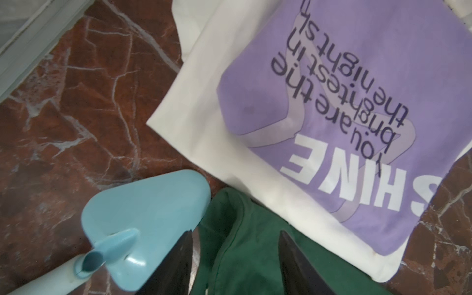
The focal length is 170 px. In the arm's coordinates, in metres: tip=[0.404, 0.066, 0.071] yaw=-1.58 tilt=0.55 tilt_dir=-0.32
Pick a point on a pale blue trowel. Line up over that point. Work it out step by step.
Pale blue trowel: pixel (145, 222)
Spot straight below the gripper: (222, 211)
Gap right in the picture ~ -0.058 m
Gap up in the picture ~ 0.000 m
Picture right, in the arm's axes = (cos(yaw), sin(yaw)) = (cos(-1.58), sin(-1.58)) = (-0.009, -1.000)
Picture up, in the arm's axes = (-sin(yaw), cos(yaw)) = (1.000, -0.009)
Move = gap right * picture right + gap up * picture up = -0.058 * (-0.009, -1.000) + 0.000 * (1.000, -0.009) = (0.001, 0.058) m
Goal = tip + move = (0.404, 0.066) + (0.001, 0.058) = (0.405, 0.124) m
Distance to move = sqrt(0.001**2 + 0.058**2) = 0.058 m
Lined up before the move (within 0.02 m)? 0.058 >= 0.02, so no
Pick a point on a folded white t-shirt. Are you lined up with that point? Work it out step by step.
Folded white t-shirt: pixel (204, 114)
Spot straight below the gripper: (222, 211)
Gap right in the picture ~ -0.017 m
Gap up in the picture ~ 0.075 m
Picture right, in the arm's axes = (cos(yaw), sin(yaw)) = (cos(-1.58), sin(-1.58)) = (-0.009, -1.000)
Picture up, in the arm's axes = (-sin(yaw), cos(yaw)) = (1.000, -0.009)
Move = gap right * picture right + gap up * picture up = -0.017 * (-0.009, -1.000) + 0.075 * (1.000, -0.009) = (0.075, 0.016) m
Goal = tip + move = (0.404, 0.066) + (0.075, 0.016) = (0.479, 0.082) m
Distance to move = sqrt(0.075**2 + 0.016**2) = 0.077 m
Lined up (within 0.02 m)? 0.077 >= 0.02, so no
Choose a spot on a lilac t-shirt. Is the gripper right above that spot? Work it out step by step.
Lilac t-shirt: pixel (358, 102)
Spot straight below the gripper: (222, 211)
Gap right in the picture ~ 0.095 m
Gap up in the picture ~ 0.084 m
Picture right, in the arm's axes = (cos(yaw), sin(yaw)) = (cos(-1.58), sin(-1.58)) = (-0.009, -1.000)
Picture up, in the arm's axes = (-sin(yaw), cos(yaw)) = (1.000, -0.009)
Move = gap right * picture right + gap up * picture up = 0.095 * (-0.009, -1.000) + 0.084 * (1.000, -0.009) = (0.083, -0.096) m
Goal = tip + move = (0.404, 0.066) + (0.083, -0.096) = (0.487, -0.030) m
Distance to move = sqrt(0.083**2 + (-0.096)**2) = 0.127 m
Lined up (within 0.02 m)? 0.127 >= 0.02, so no
